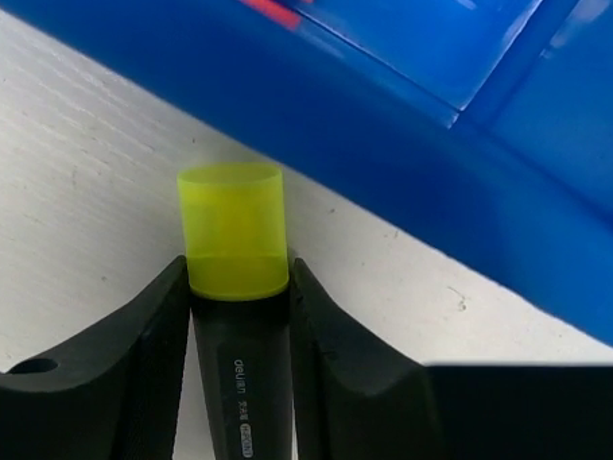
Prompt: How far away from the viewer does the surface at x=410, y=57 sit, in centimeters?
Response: It's 12.2 centimeters away.

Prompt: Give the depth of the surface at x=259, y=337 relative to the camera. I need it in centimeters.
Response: Its depth is about 14.1 centimeters.

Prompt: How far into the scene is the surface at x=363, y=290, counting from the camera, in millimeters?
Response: Depth: 154 millimeters.

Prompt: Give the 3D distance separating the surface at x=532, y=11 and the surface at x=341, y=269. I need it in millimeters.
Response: ~79 millimeters

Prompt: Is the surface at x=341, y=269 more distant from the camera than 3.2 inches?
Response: yes

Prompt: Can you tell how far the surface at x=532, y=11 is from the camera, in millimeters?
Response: Around 119 millimeters.

